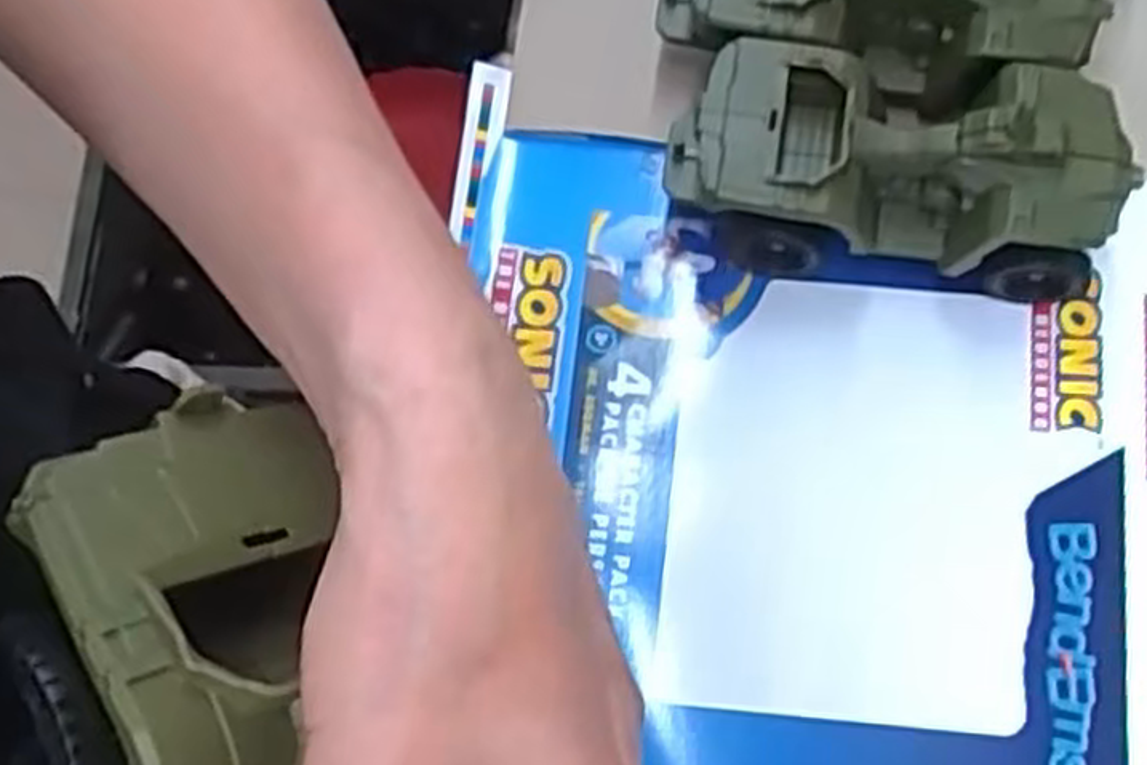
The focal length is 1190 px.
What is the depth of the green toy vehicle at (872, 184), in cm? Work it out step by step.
Endpoints: (669, 142), (1135, 190)
Actual size ≈ 20.3 cm
Size in the image = √((1135 − 669)² + (190 − 142)²) = 468 px
Depth = focal length × actual size / size in the image = 1190 × 20.3 / 468 = 51.6 cm
